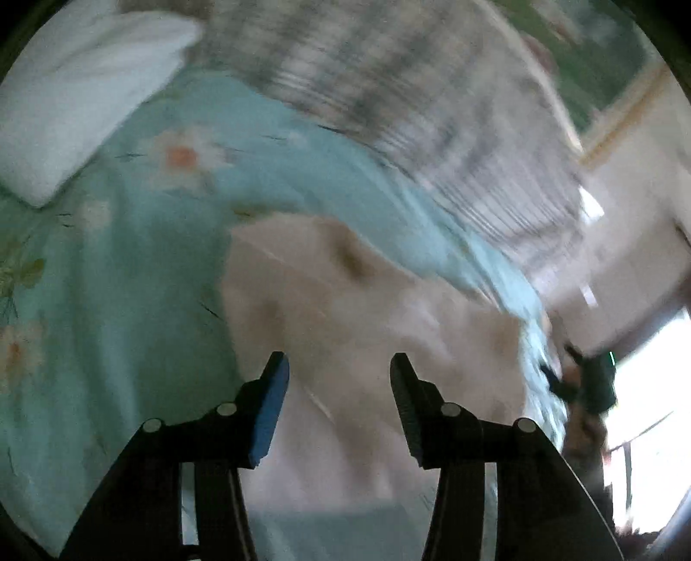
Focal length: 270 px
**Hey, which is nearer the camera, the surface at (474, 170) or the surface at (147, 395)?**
the surface at (147, 395)

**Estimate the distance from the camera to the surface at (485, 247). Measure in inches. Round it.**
roughly 23in

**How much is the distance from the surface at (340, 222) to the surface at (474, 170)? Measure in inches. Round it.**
roughly 14in

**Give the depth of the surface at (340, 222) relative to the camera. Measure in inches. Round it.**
roughly 12in

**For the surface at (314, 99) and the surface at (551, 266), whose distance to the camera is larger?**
the surface at (551, 266)

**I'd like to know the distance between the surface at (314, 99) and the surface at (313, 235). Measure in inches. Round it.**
roughly 10in

